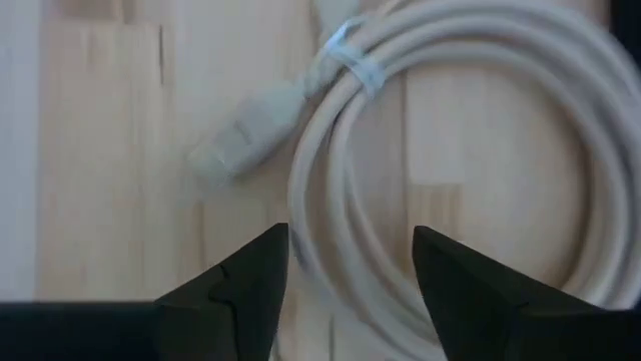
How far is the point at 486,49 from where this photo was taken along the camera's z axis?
122mm

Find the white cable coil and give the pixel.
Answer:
(440, 150)

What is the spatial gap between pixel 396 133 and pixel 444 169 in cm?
2.4

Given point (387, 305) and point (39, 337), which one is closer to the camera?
point (39, 337)

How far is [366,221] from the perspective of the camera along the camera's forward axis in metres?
0.117

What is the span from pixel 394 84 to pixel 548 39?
0.059 m

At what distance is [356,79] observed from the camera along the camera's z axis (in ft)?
0.372

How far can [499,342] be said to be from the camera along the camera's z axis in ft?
0.208

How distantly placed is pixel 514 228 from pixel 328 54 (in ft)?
0.327

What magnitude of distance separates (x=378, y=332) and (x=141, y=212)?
0.093 m

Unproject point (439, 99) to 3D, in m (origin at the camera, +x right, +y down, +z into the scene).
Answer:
(0.047, -0.032, 0.127)

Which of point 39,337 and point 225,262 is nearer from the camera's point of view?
point 39,337

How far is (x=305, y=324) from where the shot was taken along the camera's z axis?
11.8 centimetres

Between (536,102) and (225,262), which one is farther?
(536,102)

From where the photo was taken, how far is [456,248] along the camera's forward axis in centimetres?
8.6

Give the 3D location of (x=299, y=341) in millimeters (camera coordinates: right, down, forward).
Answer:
(-7, 57, 118)

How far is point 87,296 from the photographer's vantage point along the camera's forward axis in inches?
4.34

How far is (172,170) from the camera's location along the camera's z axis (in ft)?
0.379
